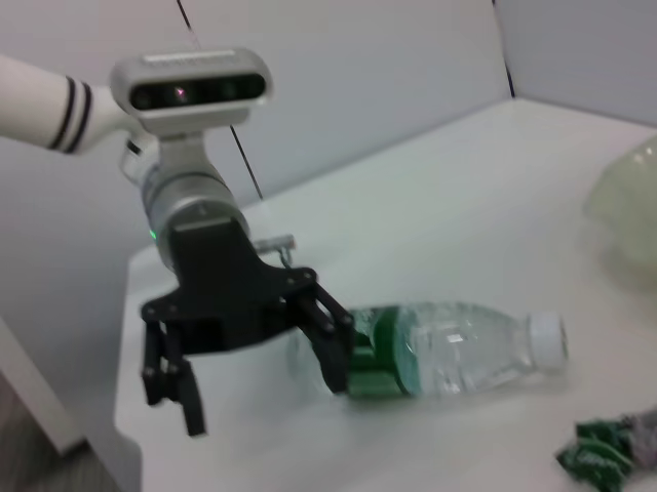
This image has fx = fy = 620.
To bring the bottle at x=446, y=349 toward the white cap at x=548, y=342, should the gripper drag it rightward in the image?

yes

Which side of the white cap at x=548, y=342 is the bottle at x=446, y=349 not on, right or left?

right

